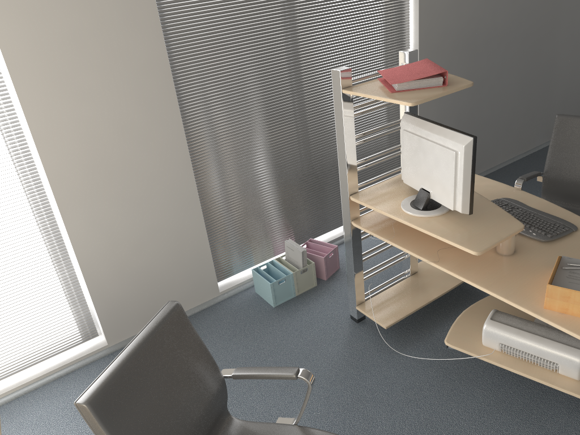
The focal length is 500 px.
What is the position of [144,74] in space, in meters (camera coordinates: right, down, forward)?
(-0.80, -0.79, 2.77)

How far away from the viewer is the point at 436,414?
8.15 feet

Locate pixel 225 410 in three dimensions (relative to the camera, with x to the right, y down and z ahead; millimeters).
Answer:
(-251, 754, 1958)

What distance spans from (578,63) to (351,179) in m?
3.91

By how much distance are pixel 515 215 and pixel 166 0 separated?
7.24 feet

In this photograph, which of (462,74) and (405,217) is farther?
(462,74)

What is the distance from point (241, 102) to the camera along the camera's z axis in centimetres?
324

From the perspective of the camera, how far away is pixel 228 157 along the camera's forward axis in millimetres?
3317

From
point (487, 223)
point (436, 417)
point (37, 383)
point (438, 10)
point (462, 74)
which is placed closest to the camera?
point (487, 223)

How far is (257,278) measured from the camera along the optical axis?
347cm

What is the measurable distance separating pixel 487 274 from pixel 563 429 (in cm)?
83

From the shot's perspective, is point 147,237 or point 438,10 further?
point 438,10

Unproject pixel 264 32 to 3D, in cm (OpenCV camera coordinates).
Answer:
(-16, -117, 317)

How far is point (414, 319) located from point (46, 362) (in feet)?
7.51

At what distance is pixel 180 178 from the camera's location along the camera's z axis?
3.09 metres

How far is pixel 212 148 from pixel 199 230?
0.54m

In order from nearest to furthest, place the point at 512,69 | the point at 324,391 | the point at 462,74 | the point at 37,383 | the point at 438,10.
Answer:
1. the point at 324,391
2. the point at 37,383
3. the point at 438,10
4. the point at 462,74
5. the point at 512,69

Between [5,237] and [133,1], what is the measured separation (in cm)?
142

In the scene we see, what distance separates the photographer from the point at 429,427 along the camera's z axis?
2.42 meters

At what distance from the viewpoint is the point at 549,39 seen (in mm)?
4797

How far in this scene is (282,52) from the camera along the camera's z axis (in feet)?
10.8

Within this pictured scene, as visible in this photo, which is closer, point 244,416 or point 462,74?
point 244,416

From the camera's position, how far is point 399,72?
8.07 feet
